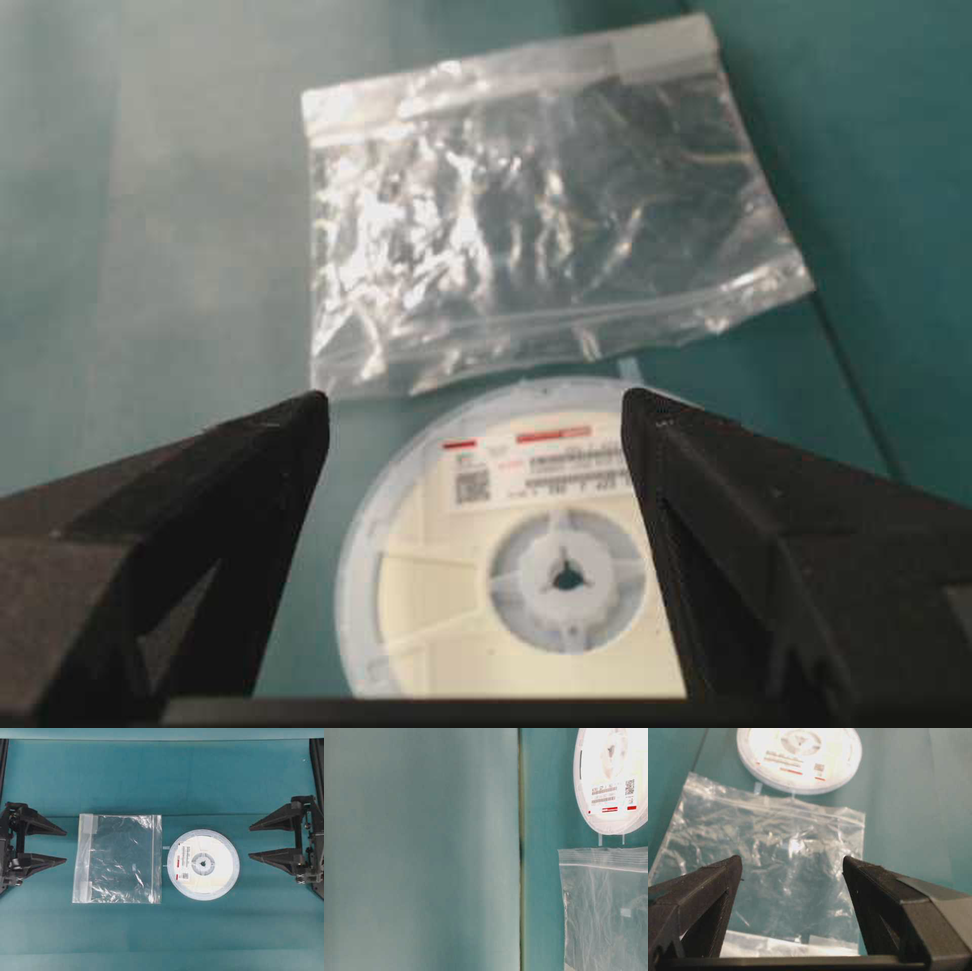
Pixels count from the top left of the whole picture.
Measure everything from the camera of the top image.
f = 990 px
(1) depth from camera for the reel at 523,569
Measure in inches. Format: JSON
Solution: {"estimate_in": 14.4}
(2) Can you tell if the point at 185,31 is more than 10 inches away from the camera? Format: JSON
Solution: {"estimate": true}
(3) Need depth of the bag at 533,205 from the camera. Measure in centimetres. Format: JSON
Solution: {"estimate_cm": 47.5}
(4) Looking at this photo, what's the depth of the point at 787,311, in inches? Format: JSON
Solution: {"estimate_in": 16.5}
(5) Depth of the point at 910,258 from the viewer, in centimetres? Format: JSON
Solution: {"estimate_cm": 42.6}
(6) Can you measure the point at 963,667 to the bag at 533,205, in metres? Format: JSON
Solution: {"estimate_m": 0.413}
